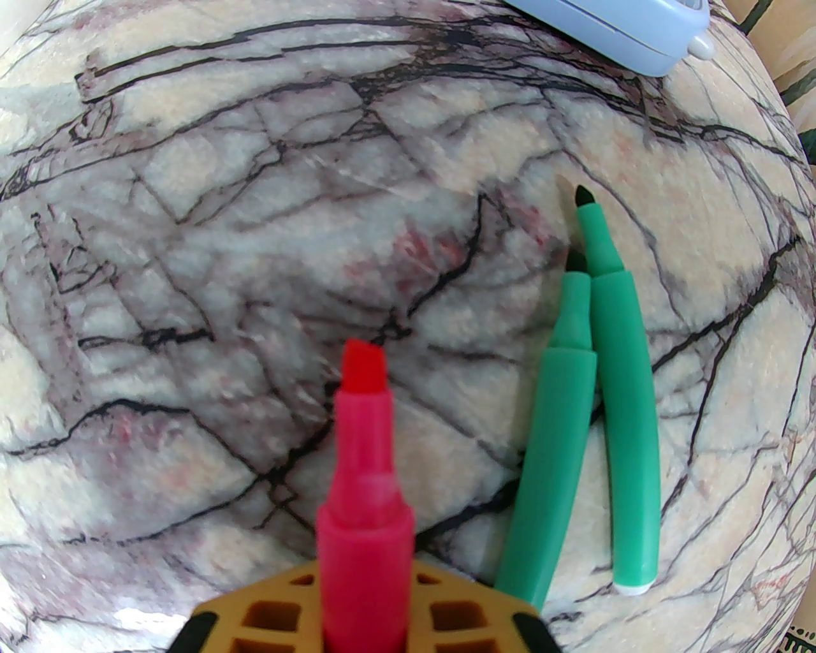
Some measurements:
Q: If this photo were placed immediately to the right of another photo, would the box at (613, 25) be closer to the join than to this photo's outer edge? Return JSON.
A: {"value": "no"}
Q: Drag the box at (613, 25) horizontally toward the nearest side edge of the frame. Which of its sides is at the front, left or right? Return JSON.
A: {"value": "right"}
